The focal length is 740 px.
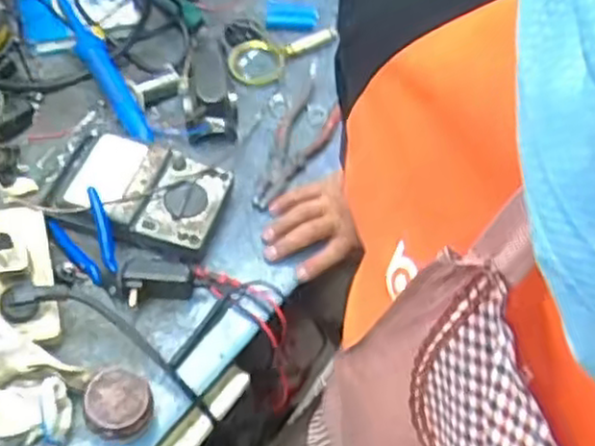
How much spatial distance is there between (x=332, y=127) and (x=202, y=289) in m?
0.272

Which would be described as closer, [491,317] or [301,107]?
[491,317]

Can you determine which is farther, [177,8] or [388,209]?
[177,8]

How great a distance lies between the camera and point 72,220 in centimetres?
77.1

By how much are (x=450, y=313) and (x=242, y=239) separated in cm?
55.8

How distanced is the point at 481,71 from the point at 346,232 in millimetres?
569

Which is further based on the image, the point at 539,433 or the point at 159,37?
the point at 159,37

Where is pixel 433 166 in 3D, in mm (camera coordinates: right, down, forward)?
(51, -21, 281)

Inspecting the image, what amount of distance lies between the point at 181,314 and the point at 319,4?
1.596ft

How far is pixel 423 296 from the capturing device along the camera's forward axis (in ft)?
0.946

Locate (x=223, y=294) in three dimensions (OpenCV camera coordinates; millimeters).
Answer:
(-78, 75, 771)

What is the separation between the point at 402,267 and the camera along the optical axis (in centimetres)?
31.0

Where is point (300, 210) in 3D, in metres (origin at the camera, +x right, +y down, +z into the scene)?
(0.003, -0.014, 0.819)

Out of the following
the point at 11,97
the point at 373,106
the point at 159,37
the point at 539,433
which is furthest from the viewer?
the point at 159,37

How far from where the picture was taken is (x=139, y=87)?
891 millimetres

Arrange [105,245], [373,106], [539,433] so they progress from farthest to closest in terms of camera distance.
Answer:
[105,245], [373,106], [539,433]

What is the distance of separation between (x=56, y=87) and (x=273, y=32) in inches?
11.53

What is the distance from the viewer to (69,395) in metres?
0.695

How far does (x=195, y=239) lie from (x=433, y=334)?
20.03 inches

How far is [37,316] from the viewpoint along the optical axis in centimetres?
70.7

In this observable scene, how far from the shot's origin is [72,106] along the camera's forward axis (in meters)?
0.910

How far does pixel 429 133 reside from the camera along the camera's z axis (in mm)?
279

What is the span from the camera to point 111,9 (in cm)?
95.5
